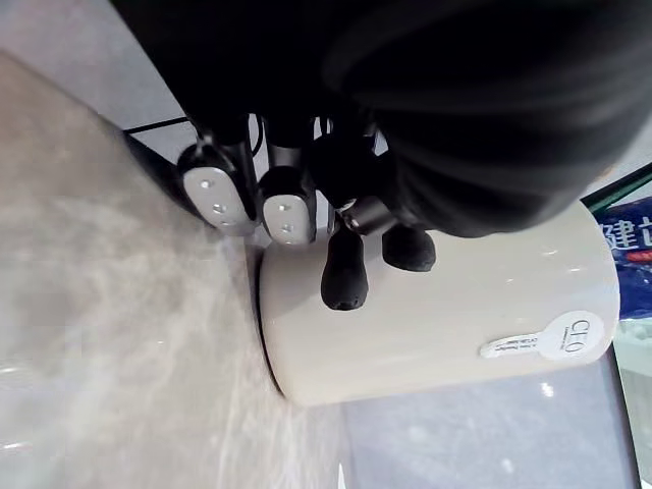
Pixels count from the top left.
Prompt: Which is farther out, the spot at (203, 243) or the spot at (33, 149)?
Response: The spot at (203, 243)

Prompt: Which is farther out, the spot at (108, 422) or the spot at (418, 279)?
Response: The spot at (418, 279)

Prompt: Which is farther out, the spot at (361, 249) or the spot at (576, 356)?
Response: The spot at (576, 356)

